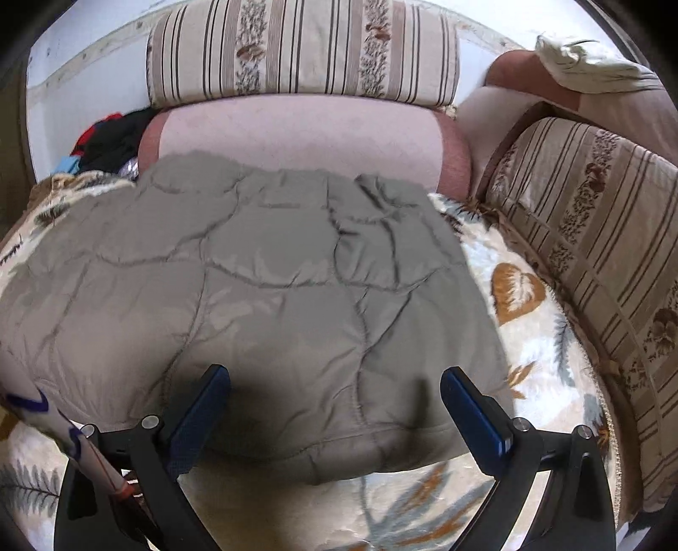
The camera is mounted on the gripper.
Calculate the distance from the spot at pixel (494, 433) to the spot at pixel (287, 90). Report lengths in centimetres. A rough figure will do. About 63 cm apart.
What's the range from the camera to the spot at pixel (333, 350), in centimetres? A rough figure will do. 13 cm from the camera.
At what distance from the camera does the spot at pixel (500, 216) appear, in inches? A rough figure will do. The spot at pixel (500, 216) sits about 17 in away.
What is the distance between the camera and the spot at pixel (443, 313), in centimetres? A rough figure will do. Roughly 16 cm from the viewpoint.
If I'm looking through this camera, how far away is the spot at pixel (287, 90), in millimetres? Close to 434 mm.
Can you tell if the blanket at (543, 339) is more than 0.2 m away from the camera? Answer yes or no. Yes.
